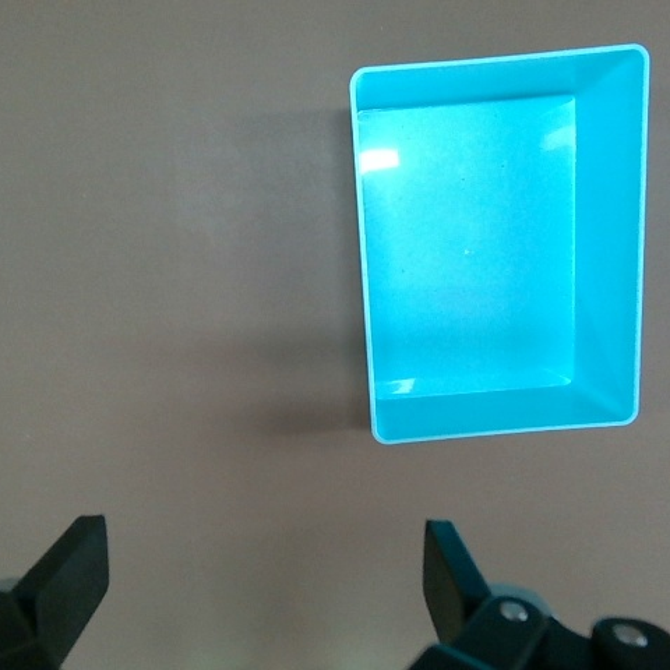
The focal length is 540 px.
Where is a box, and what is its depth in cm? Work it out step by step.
Pixel: (610, 237)
Edges: (497, 59), (522, 432)
Apparent span = √((522 - 497)² + (432 - 59)²) = 374 px
Actual span ≈ 31.8 cm
Distance = focal length × actual span / apparent span = 540 × 31.8 / 374 = 45.9 cm
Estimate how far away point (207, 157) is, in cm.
53.6
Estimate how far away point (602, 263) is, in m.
0.515
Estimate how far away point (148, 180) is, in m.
0.541
